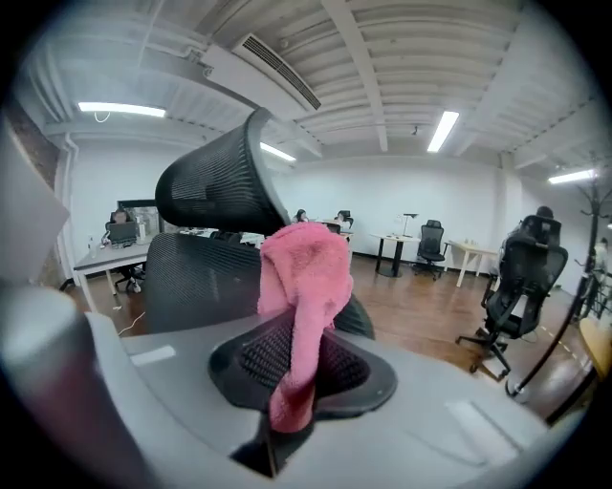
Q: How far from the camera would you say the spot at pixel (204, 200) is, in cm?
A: Roughly 19.5 centimetres.
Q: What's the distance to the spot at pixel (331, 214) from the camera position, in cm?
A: Depth: 373.1 centimetres.
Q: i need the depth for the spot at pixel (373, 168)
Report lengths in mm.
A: The camera is 3040 millimetres from the spot at pixel (373, 168).
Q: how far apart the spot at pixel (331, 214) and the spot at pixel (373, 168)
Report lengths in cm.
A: Just about 154.6 centimetres.
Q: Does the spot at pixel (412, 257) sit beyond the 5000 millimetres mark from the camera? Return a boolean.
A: False
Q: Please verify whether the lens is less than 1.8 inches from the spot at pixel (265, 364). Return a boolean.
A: False
